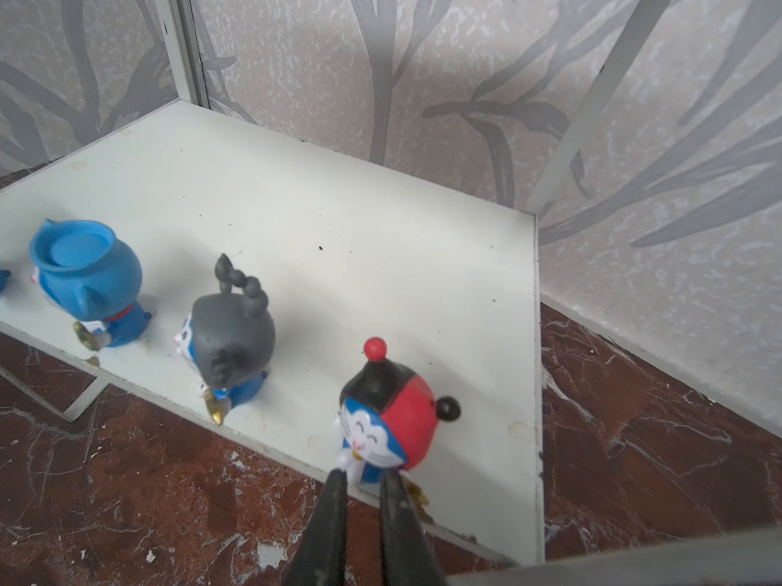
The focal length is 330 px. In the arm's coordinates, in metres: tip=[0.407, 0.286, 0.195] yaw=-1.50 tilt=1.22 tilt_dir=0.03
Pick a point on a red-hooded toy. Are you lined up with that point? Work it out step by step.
Red-hooded toy: pixel (398, 421)
Spot straight below the gripper: (356, 483)
Offset right in the picture: about 0.009 m
Offset up in the picture: about 0.009 m
Picture right, in the arm's axes = (cos(yaw), sin(yaw)) = (cos(-1.50), sin(-1.50)) = (0.071, -0.997)
Picture up, in the arm's axes = (-sin(yaw), cos(yaw)) = (0.997, 0.071)
Move = offset right * picture right + offset up * picture up = 0.009 * (0.071, -0.997) + 0.009 * (0.997, 0.071) = (0.010, -0.008) m
Target = tip + move = (0.407, 0.286) + (0.010, -0.008) = (0.417, 0.278) m
Distance to move = sqrt(0.010^2 + (-0.008)^2) = 0.013 m
Lined up (within 0.02 m)? 0.013 < 0.02, so yes
